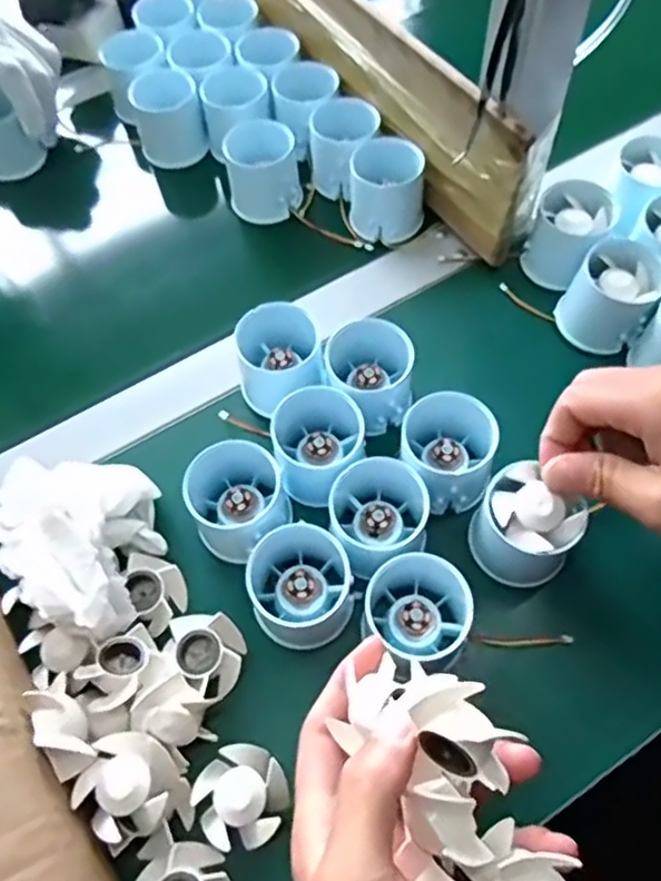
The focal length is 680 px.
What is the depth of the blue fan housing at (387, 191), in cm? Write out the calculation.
Endpoints: (387, 136), (387, 247)
Real size ≈ 8.0 cm
Size in pixels = 247 − 136 = 111 px
Distance from the camera = focal length × real size ÷ size in pixels = 680 × 8.0 ÷ 111 = 49.0 cm
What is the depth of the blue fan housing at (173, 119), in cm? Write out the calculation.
Endpoints: (156, 67), (181, 169)
Real size ≈ 8.5 cm
Size in pixels = √((181 − 156)² + (169 − 67)²) = 105 px
Distance from the camera = focal length × real size ÷ size in pixels = 680 × 8.5 ÷ 105 = 55.0 cm
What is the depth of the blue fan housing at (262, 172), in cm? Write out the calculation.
Endpoints: (262, 119), (262, 225)
Real size ≈ 8.0 cm
Size in pixels = 225 − 119 = 106 px
Distance from the camera = focal length × real size ÷ size in pixels = 680 × 8.0 ÷ 106 = 51.3 cm
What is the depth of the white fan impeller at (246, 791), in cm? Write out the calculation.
Endpoints: (246, 743), (246, 850)
Real size ≈ 5.1 cm
Size in pixels = 850 − 743 = 107 px
Distance from the camera = focal length × real size ÷ size in pixels = 680 × 5.1 ÷ 107 = 32.4 cm
